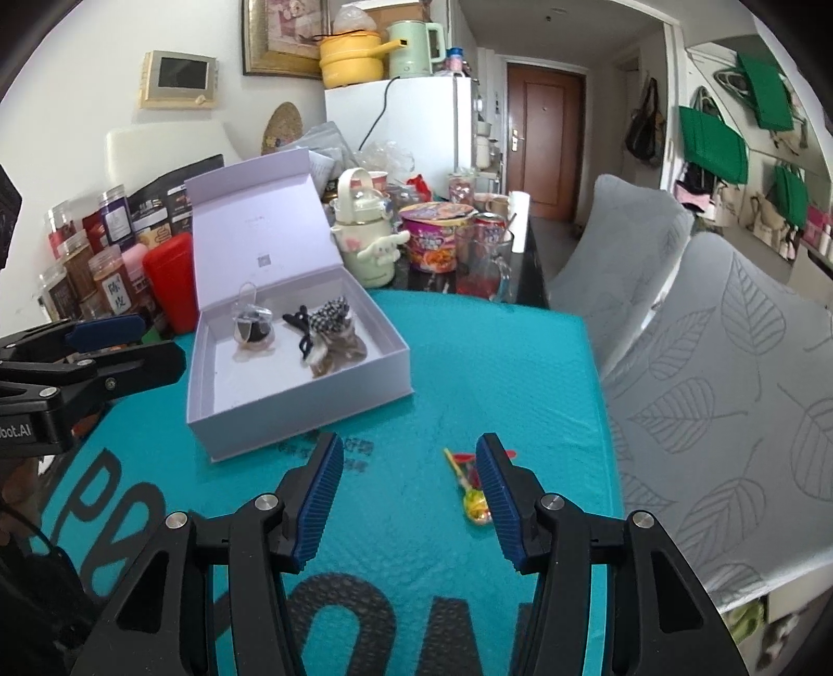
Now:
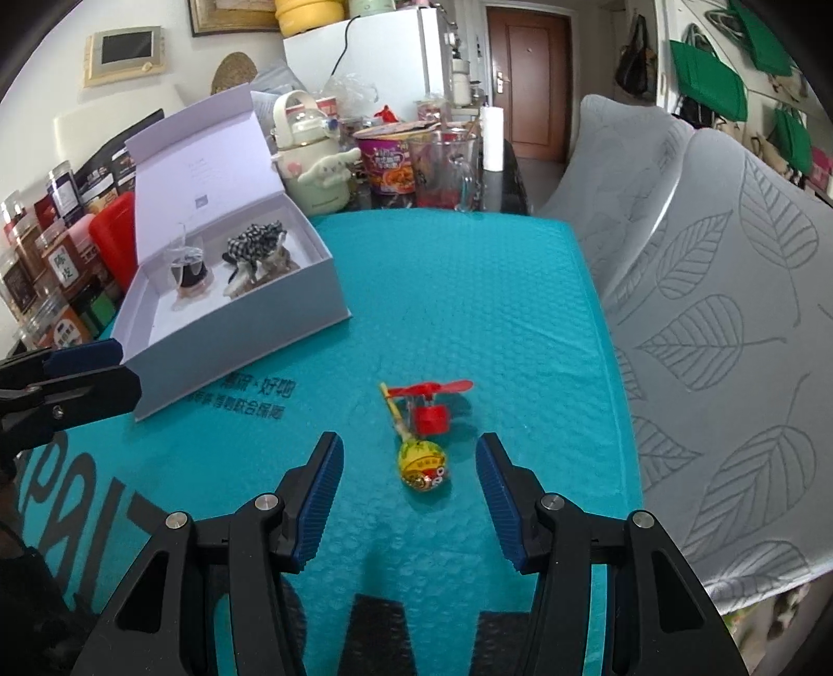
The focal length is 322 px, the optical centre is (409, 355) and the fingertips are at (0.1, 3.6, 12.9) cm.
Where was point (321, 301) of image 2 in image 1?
[392, 380]
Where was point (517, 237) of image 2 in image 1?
[541, 331]
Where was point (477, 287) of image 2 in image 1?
[509, 373]
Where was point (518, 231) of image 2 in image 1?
[541, 325]
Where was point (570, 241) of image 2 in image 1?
[582, 335]
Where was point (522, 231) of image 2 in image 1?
[544, 325]
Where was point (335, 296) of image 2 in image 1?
[403, 377]
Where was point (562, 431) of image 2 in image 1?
[570, 485]
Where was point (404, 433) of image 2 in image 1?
[467, 485]
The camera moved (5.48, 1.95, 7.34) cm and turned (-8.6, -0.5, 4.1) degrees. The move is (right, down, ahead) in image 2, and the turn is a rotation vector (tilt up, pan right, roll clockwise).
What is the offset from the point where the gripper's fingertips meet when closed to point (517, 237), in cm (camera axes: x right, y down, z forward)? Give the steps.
Same point in image 1: (541, 331)
Lens distortion: too large to triangulate
Estimated depth ≈ 29.0 cm
Right of the camera ≈ 10.7 cm
Down from the camera ≈ -11.7 cm
From the fingertips = (right, down, depth) - fingertips = (10.7, -11.7, 29.0) - (0.1, 3.6, 12.9) = (10.6, -15.3, 16.1) cm
Between the fingers? no
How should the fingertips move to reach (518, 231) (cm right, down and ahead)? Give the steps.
Same point in image 1: (541, 325)
Lens distortion: too large to triangulate
Estimated depth ≈ 29.6 cm
Right of the camera ≈ 11.1 cm
Down from the camera ≈ -12.5 cm
From the fingertips = (right, down, depth) - fingertips = (11.1, -12.5, 29.6) - (0.1, 3.6, 12.9) = (11.0, -16.1, 16.7) cm
Between the fingers? no
